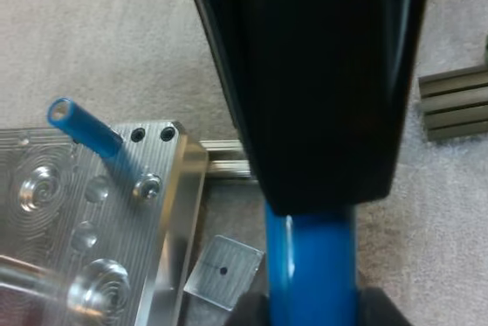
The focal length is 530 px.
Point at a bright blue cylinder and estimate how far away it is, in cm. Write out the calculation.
Position in the image: (311, 246)
Edge pixels: (270, 286), (355, 285)
Size in pixels = sqrt((355 - 270)^2 + (286 - 285)^2) = 85 px
Actual size ≈ 1.4 cm
Depth = focal length * actual size / size in pixels = 530 * 1.4 / 85 = 8.7 cm
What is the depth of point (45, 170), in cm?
35.6
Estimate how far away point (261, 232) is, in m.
0.352
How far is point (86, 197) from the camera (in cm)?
33.6
